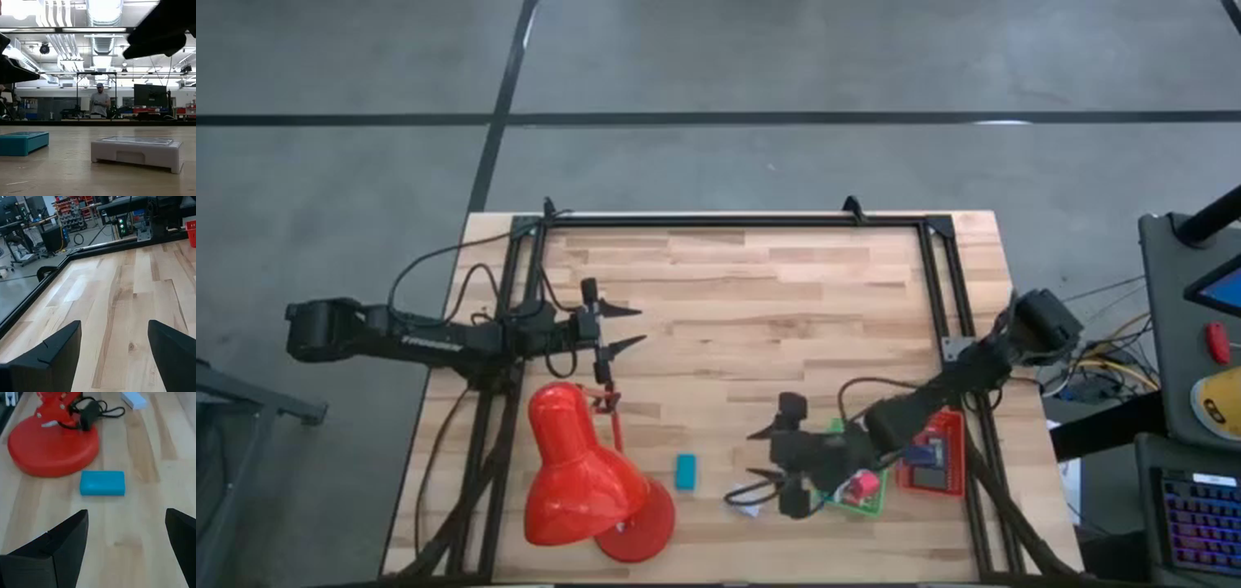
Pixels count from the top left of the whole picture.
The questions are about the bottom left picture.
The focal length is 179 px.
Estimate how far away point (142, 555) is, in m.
0.208
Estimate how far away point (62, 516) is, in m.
0.233
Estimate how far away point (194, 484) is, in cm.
27.4
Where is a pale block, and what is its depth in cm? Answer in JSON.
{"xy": [132, 400], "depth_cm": 38.7}
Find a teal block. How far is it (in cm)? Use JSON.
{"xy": [102, 483], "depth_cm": 24.8}
